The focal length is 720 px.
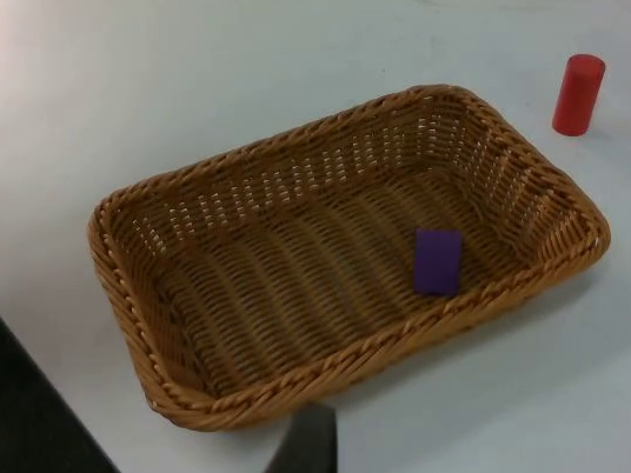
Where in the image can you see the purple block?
[437,259]

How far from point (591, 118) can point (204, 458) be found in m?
0.429

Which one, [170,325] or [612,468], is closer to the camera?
[612,468]

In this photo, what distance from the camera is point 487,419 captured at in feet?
1.379

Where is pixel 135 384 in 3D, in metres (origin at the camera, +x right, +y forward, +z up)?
(-0.112, 0.447, -0.092)

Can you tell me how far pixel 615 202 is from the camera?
1.781 ft

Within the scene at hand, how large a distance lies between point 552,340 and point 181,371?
9.20 inches

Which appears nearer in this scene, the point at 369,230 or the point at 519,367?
the point at 519,367

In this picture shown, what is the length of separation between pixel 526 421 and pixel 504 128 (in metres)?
0.208

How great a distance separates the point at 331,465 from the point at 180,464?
343 mm

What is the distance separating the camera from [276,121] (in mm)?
626

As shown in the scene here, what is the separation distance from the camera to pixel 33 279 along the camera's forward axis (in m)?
0.509

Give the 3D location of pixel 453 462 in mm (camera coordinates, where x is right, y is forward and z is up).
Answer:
(78, 402, -128)

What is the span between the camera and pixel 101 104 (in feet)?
2.130

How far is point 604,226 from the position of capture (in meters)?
0.448

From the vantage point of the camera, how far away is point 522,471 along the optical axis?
15.64 inches

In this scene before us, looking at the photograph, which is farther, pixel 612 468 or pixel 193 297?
pixel 193 297

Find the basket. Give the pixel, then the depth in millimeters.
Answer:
(340, 127), 524 millimeters

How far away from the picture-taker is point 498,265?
19.61 inches
